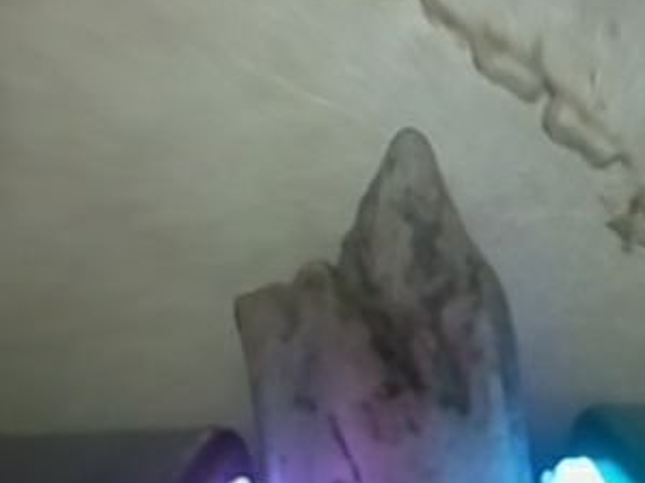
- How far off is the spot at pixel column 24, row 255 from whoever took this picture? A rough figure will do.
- 0.08 metres
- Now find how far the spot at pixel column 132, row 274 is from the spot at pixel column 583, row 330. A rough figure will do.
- 0.05 metres
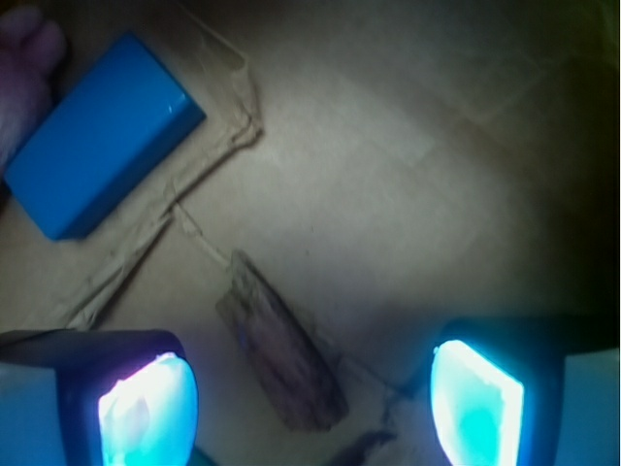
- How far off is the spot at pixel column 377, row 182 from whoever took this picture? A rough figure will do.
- 0.10 metres
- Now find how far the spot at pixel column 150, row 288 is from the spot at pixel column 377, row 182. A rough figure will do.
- 0.09 metres
